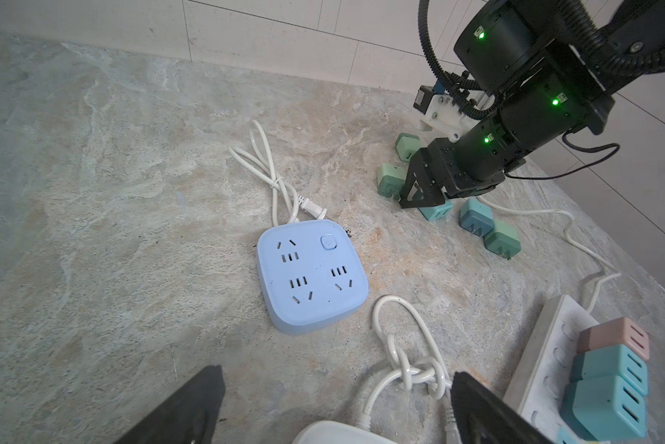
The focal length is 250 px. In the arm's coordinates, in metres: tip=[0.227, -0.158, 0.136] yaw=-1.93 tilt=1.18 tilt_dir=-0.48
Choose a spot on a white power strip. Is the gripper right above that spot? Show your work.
White power strip: pixel (540, 378)
Going straight down, the gripper lands at: (287, 420)
Gap right in the image ≈ 0.240 m
Gap up in the image ≈ 0.033 m
Image right, in the arm's axes = (cos(yaw), sin(yaw)) = (cos(-1.93), sin(-1.93)) = (-0.352, -0.936)
Image up, in the arm's axes = (-sin(yaw), cos(yaw)) = (0.936, -0.352)
Move = gap right × image right + gap up × image up = 0.240 × (-0.352, -0.936) + 0.033 × (0.936, -0.352) = (-0.054, -0.236) m
Target = tip + move = (0.227, -0.158) + (-0.054, -0.236) = (0.173, -0.394) m
Length of the move = √((-0.054)² + (-0.236)²) = 0.242 m
Lined up (within 0.02 m)? 0.242 ≥ 0.02, so no
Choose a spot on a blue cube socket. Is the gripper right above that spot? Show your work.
Blue cube socket: pixel (476, 213)
Going straight down, the gripper lands at: (287, 420)
Gap right in the image ≈ 0.251 m
Gap up in the image ≈ 0.242 m
Image right, in the arm's axes = (cos(yaw), sin(yaw)) = (cos(-1.93), sin(-1.93)) = (-0.352, -0.936)
Image up, in the arm's axes = (-sin(yaw), cos(yaw)) = (0.936, -0.352)
Move = gap right × image right + gap up × image up = 0.251 × (-0.352, -0.936) + 0.242 × (0.936, -0.352) = (0.138, -0.320) m
Target = tip + move = (0.227, -0.158) + (0.138, -0.320) = (0.365, -0.478) m
Length of the move = √(0.138² + (-0.320)²) = 0.348 m
Lined up (within 0.02 m)? 0.348 ≥ 0.02, so no
